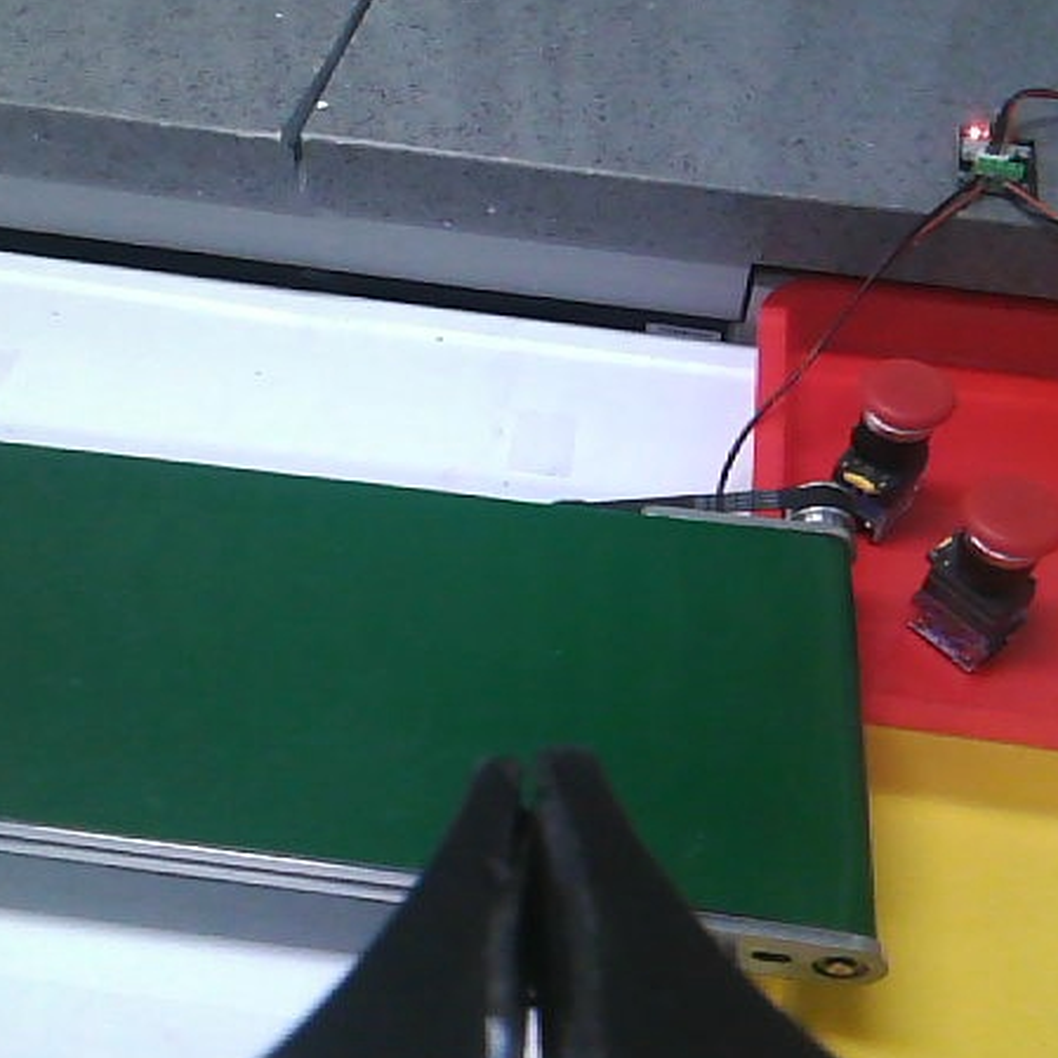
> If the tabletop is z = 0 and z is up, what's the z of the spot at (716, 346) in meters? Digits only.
0.000
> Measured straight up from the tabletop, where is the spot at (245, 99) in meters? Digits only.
0.096
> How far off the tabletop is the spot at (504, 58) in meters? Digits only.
0.094
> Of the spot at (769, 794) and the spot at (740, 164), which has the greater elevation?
spot at (740, 164)
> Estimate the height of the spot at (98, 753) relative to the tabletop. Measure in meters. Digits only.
0.070
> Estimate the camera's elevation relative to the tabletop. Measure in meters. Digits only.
0.394
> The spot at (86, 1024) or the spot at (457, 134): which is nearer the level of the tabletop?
spot at (86, 1024)
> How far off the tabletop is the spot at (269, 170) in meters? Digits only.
0.077
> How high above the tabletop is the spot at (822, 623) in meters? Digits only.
0.069
